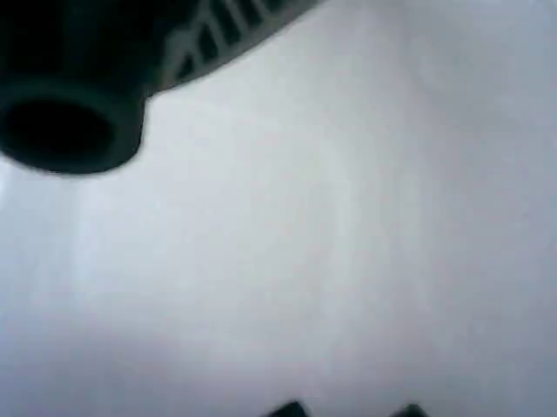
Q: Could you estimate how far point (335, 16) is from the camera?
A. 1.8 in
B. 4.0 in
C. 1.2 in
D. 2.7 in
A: B
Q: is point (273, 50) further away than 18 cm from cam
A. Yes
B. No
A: B
